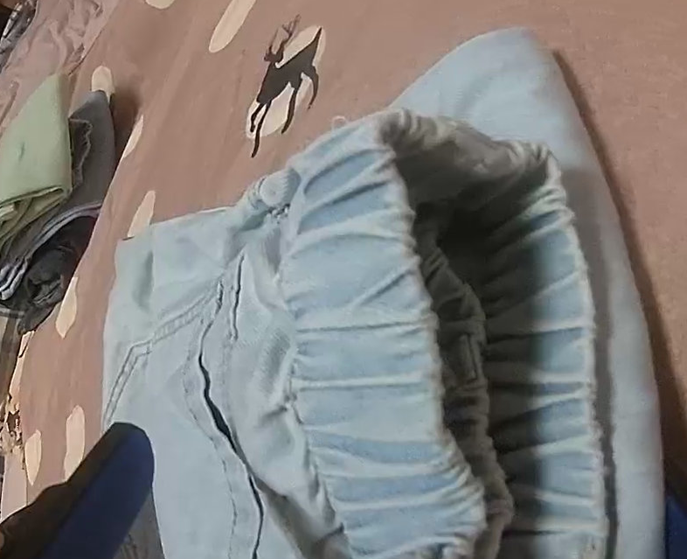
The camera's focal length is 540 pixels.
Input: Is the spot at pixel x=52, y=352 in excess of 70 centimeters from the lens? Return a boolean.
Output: False
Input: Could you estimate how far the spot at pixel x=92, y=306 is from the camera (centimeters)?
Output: The distance from the camera to the spot at pixel x=92, y=306 comes out to 44.2 centimeters.
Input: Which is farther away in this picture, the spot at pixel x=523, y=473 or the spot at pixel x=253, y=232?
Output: Between the spot at pixel x=523, y=473 and the spot at pixel x=253, y=232, the object deeper in the scene is the spot at pixel x=253, y=232.
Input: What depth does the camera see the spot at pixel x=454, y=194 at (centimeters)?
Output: In this image, the depth of the spot at pixel x=454, y=194 is roughly 9.6 centimeters.
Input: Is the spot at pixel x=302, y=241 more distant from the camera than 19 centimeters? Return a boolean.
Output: False
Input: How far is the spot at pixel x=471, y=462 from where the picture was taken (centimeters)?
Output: The estimated depth of the spot at pixel x=471, y=462 from the camera is 8.9 centimeters.
